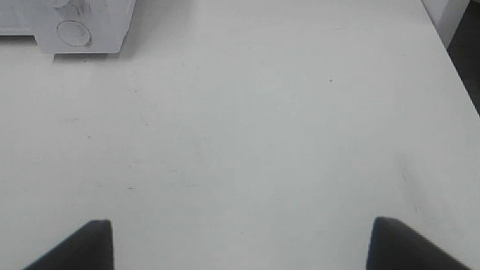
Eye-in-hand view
Query: Drag the round button at pixel 72,31 horizontally toward the nearest side edge of the frame. Which of its sides is at the front, right or left?
(A) left (B) right
Result: A
Query: Suppose I mirror this picture across its horizontal axis. Would the round button at pixel 72,31 then appear on the left or right?
(A) right (B) left
Result: B
